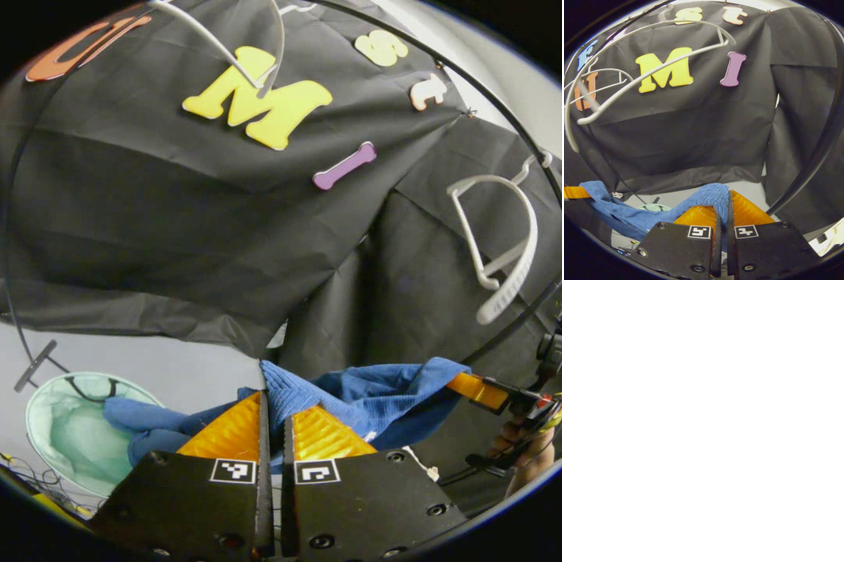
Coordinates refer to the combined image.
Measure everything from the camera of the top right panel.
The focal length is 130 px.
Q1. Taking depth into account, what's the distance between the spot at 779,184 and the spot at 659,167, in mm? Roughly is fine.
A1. 1083

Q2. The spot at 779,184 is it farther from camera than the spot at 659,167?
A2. Nope.

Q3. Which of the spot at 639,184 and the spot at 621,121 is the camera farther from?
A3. spot at 639,184

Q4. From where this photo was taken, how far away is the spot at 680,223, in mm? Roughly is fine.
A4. 74

